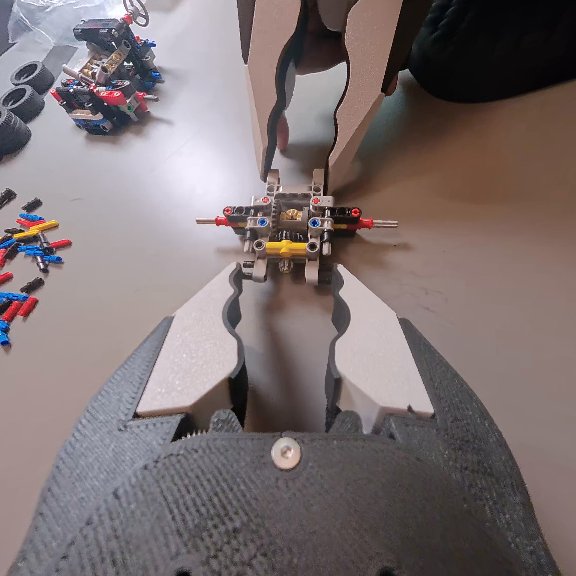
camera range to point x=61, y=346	17.2 centimeters
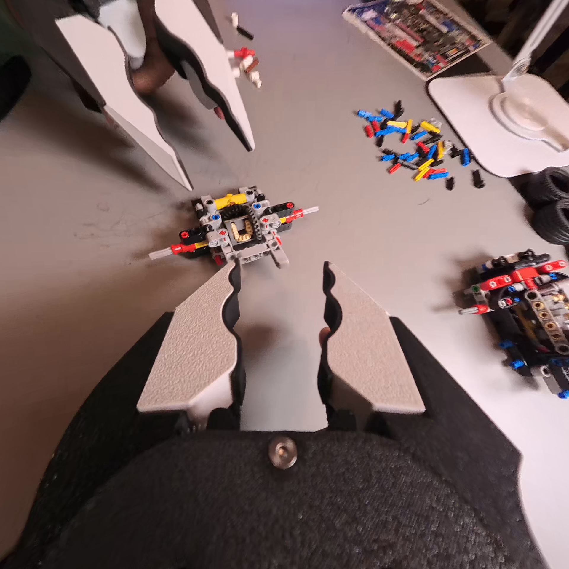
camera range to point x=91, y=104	21.1 centimeters
